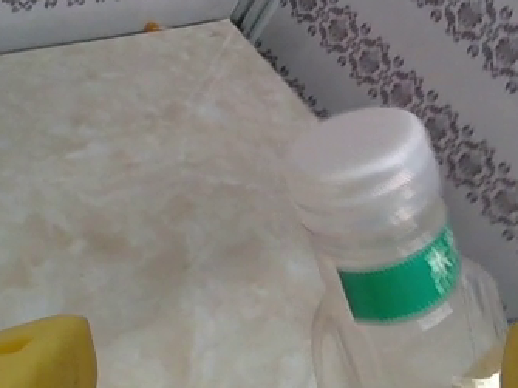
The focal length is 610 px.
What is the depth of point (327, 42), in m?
0.81
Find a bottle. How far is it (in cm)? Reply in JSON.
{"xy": [408, 314], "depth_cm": 16.6}
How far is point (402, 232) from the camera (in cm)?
15.7
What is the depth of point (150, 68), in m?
0.67
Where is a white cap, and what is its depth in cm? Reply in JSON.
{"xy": [361, 169], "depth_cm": 15.1}
